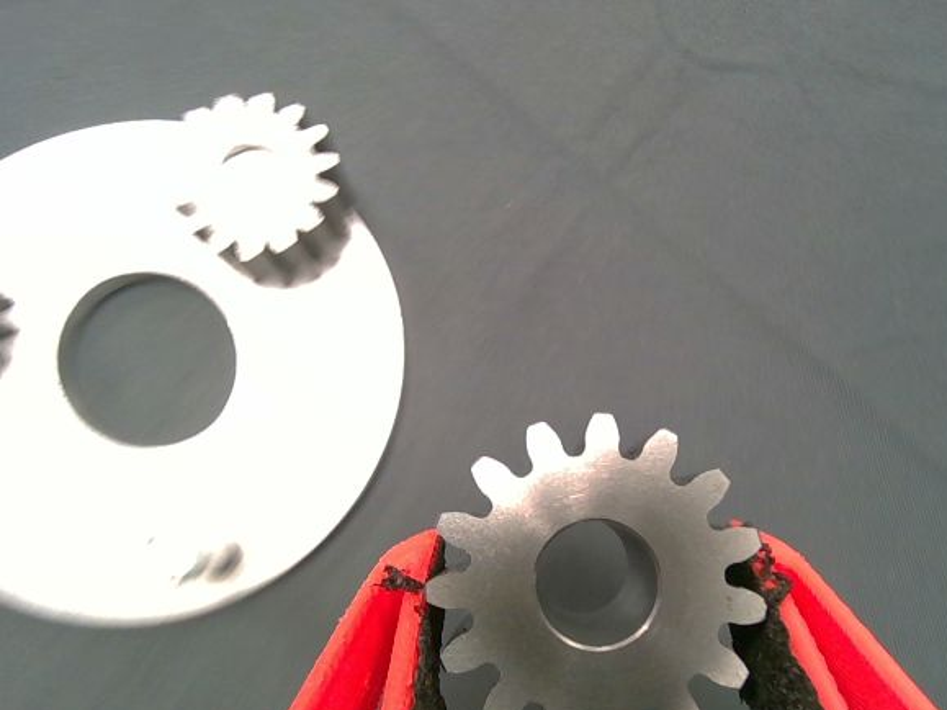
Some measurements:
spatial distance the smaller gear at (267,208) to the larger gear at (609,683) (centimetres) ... 13.7
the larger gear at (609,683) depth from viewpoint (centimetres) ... 7.5
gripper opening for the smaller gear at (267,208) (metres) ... 0.037
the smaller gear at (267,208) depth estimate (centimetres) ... 15.6
